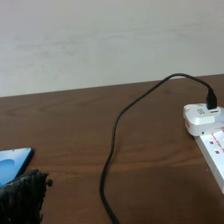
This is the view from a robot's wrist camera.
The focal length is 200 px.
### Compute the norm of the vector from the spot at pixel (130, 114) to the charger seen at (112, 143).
11.4 centimetres

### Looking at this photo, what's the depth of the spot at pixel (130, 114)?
45.6 centimetres

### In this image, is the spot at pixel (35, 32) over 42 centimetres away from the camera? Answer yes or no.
Yes

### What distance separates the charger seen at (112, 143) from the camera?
36.2 centimetres

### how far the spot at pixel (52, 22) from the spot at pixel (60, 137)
31.0 centimetres

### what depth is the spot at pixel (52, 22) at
54.5 centimetres

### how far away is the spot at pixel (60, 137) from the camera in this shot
42.8 centimetres

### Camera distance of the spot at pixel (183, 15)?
50.4 centimetres

